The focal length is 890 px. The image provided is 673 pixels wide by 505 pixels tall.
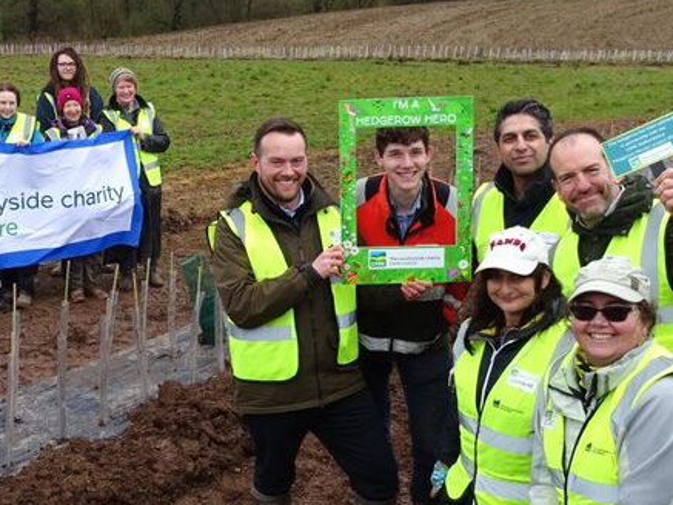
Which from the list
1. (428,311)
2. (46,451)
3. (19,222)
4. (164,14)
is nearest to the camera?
(428,311)

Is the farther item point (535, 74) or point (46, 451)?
point (535, 74)

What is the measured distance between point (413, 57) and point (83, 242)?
119 feet

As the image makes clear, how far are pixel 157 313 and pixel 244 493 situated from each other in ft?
10.5

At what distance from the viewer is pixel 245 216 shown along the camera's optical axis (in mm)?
3464

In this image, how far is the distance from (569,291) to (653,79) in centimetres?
3150

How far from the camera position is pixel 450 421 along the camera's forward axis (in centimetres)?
326

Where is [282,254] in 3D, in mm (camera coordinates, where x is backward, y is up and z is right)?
(-3463, -9, -213)

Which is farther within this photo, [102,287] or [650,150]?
[102,287]

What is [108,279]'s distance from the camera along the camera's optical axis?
834cm

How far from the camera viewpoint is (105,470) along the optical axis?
4624mm

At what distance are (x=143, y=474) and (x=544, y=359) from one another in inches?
102

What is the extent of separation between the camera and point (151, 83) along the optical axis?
29.6 meters

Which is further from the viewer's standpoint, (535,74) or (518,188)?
(535,74)

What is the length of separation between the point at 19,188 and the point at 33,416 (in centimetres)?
256

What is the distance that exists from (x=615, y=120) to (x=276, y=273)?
64.0 ft

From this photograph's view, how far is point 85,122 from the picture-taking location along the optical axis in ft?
25.9

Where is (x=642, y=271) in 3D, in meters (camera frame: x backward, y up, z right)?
(-2.77, -0.06, 0.91)

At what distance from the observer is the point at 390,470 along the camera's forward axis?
12.0 feet

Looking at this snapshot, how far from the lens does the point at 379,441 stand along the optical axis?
3.66 m

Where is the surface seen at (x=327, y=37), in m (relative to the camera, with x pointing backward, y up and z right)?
(-54.01, 12.93, -0.63)

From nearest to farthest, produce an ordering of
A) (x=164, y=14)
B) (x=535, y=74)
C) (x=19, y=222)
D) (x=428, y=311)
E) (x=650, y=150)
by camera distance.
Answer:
(x=650, y=150) → (x=428, y=311) → (x=19, y=222) → (x=535, y=74) → (x=164, y=14)

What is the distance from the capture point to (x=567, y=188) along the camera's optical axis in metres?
3.12
